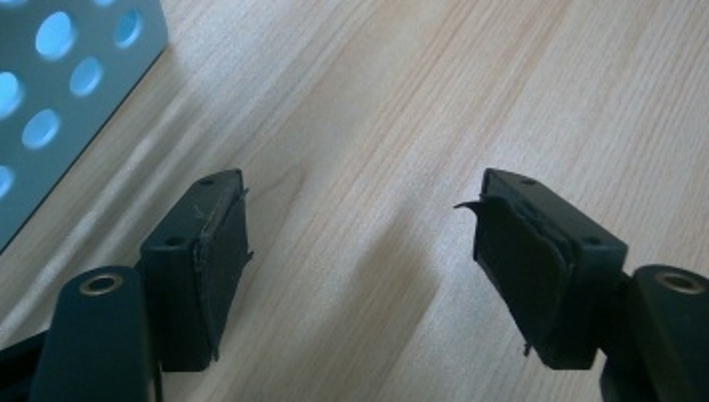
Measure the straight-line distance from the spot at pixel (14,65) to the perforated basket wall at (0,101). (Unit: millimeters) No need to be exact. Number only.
7
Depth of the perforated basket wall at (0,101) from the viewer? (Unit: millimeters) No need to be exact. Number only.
76
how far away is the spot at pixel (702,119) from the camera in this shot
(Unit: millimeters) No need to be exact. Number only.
152
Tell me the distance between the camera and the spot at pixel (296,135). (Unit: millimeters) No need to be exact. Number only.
124
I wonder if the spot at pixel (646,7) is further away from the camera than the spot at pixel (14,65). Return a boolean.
True
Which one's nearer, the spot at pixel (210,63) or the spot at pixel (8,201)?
spot at pixel (8,201)
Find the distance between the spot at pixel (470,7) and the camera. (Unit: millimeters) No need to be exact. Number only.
146
